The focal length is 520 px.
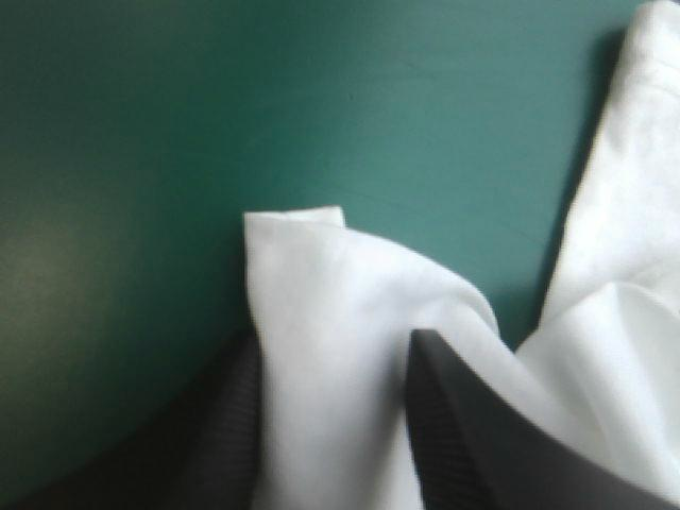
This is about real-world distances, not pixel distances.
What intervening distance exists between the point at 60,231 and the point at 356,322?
72mm

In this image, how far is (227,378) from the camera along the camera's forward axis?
0.093 meters

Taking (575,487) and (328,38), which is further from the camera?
(328,38)

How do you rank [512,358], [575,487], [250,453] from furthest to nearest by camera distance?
[512,358], [250,453], [575,487]

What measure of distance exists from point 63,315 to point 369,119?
0.284 ft

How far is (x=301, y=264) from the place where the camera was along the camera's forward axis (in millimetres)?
125

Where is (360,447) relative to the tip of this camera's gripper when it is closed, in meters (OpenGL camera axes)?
(0.004, -0.019, -0.002)

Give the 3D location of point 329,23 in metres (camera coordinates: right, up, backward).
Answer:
(-0.001, 0.052, -0.134)

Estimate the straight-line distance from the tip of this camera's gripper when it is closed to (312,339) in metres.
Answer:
0.009

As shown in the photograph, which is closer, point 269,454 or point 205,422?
point 205,422

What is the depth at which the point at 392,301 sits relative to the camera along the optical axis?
13.2cm

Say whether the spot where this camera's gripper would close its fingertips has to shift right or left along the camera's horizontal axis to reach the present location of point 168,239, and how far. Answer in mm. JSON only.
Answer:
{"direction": "left", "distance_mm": 42}

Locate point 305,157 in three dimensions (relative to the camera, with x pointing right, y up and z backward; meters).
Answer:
(-0.008, 0.018, -0.131)

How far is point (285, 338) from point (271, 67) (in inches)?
2.62

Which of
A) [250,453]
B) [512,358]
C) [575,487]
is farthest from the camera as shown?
[512,358]

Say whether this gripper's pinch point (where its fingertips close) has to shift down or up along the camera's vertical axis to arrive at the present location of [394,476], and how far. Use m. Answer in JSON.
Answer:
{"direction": "down", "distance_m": 0.028}

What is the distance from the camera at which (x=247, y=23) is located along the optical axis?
131 mm

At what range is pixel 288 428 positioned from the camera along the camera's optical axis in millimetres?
116

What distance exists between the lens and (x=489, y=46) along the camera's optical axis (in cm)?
13.7

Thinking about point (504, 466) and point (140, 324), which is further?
point (140, 324)

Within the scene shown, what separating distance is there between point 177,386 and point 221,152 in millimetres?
57

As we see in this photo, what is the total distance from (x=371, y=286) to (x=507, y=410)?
51 mm

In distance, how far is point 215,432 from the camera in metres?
0.077

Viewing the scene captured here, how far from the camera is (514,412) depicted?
83mm

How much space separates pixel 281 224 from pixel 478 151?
0.054 m

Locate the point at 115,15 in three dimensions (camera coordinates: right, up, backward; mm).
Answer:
(-53, 51, -128)

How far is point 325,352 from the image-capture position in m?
0.121
